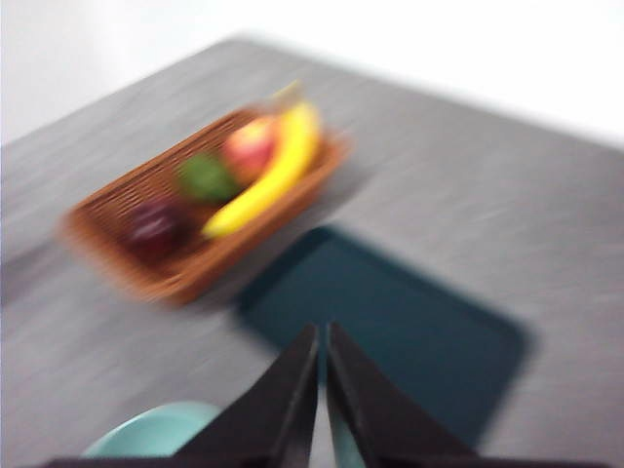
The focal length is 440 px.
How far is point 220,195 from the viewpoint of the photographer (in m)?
0.526

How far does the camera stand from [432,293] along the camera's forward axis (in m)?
0.455

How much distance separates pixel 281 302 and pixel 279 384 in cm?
37.5

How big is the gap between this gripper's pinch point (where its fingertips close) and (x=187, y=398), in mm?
316

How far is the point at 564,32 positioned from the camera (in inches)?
22.40

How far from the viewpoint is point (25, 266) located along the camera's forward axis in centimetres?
51.8

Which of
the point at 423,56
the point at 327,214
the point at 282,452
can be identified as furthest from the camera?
the point at 423,56

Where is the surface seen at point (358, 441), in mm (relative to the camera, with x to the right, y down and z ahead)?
(7, 36, 75)

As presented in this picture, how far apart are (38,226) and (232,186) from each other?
259 millimetres

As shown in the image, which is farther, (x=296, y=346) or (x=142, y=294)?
(x=142, y=294)

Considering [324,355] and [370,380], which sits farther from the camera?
[324,355]

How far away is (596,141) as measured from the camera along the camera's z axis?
2.059ft

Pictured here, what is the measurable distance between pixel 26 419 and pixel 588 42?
0.743 metres

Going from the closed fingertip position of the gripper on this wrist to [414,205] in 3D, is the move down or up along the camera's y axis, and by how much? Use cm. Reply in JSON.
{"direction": "up", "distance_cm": 6.5}

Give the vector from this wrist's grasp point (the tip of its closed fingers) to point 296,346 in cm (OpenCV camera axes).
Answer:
(-0.6, -0.2, -1.8)

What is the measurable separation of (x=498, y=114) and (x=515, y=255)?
30.1 cm

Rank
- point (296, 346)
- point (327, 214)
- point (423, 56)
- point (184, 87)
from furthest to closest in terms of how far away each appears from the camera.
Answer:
point (184, 87)
point (423, 56)
point (327, 214)
point (296, 346)

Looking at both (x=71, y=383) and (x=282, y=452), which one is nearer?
(x=282, y=452)

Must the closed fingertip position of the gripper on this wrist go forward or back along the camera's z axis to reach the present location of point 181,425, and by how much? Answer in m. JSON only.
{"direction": "forward", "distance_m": 0.213}

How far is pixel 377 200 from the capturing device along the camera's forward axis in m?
0.571

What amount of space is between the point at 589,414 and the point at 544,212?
0.255m

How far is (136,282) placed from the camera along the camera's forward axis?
413 mm

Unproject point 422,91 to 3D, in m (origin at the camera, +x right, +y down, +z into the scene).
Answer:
(0.177, -0.244, 0.758)

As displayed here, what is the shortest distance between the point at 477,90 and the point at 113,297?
23.42 inches

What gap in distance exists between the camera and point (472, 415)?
1.189ft

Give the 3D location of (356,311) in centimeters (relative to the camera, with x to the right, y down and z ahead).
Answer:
(3.7, 8.0, 44.4)

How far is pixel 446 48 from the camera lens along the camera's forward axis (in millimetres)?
684
